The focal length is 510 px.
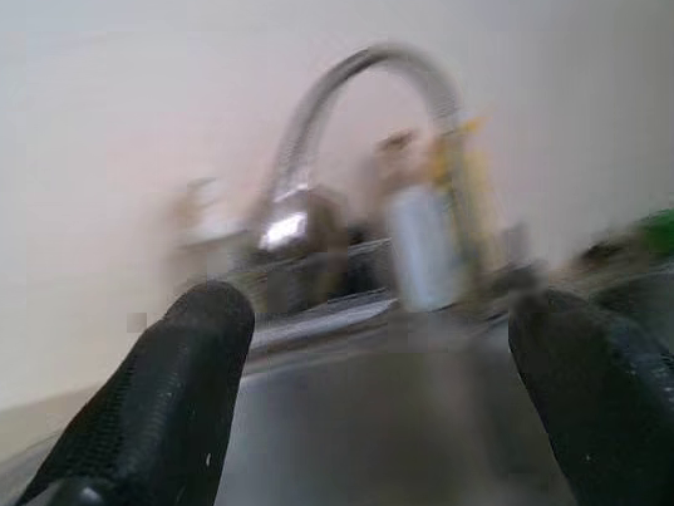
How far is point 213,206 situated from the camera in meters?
0.531

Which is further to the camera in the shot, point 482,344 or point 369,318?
point 369,318

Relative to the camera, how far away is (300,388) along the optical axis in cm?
43.9

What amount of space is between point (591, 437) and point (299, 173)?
274 millimetres

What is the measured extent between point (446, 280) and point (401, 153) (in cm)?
14.4

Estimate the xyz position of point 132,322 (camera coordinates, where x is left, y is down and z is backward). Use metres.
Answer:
(0.204, 0.069, -0.517)

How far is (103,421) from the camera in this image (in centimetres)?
6.1

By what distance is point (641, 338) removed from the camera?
7.0cm

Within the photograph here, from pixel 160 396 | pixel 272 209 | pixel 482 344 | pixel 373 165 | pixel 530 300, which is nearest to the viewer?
pixel 160 396

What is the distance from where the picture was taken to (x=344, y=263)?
494 mm

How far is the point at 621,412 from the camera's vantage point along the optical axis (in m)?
0.066

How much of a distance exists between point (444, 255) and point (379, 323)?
0.322 feet

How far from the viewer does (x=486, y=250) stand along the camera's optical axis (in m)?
0.485

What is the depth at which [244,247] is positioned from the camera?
0.494 metres

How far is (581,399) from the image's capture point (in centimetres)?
7.7

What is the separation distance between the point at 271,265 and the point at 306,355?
9.2cm

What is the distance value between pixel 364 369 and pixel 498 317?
13.1cm

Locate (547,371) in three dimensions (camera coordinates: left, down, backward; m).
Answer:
(-0.037, 0.021, -0.088)

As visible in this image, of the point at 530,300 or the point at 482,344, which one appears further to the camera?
the point at 482,344

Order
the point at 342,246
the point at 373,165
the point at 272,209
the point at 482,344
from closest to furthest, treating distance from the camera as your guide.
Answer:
the point at 272,209, the point at 482,344, the point at 342,246, the point at 373,165

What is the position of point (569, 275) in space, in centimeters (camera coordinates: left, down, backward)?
(-27.8, 2.7, -60.5)

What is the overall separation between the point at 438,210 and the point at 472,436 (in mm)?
220
